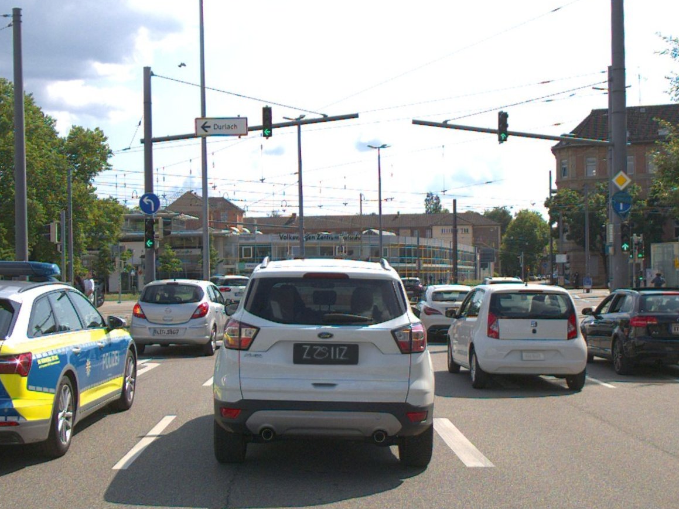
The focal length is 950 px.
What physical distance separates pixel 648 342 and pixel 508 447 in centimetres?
763

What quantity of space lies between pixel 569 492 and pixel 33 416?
161 inches

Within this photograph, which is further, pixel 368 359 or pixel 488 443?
pixel 488 443

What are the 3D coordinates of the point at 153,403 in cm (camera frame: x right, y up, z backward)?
(-227, -173, -1143)

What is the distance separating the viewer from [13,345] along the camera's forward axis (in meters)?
7.17

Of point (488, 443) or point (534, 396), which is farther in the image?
point (534, 396)

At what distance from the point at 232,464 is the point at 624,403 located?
633cm

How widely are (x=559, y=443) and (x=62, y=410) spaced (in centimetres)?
462

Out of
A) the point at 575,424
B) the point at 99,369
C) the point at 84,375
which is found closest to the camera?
the point at 84,375

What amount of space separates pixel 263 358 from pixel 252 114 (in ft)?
67.6

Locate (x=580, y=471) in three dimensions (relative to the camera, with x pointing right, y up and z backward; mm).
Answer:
(1969, -1695, -7782)

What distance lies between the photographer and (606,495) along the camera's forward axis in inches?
271

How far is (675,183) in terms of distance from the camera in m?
20.7

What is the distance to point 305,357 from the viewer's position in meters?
6.99

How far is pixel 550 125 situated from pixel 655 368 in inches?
566

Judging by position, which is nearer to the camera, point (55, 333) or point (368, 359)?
point (368, 359)

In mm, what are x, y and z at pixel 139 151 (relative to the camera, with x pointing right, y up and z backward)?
(-5652, 2775, -26589)

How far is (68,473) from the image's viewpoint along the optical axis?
287 inches

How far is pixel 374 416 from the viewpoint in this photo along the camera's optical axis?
22.8ft

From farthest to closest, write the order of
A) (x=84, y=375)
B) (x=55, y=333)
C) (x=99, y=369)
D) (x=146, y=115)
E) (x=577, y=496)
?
(x=146, y=115) → (x=99, y=369) → (x=84, y=375) → (x=55, y=333) → (x=577, y=496)

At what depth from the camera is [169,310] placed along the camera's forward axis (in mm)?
18319

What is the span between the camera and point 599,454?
336 inches

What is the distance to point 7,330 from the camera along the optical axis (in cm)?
711
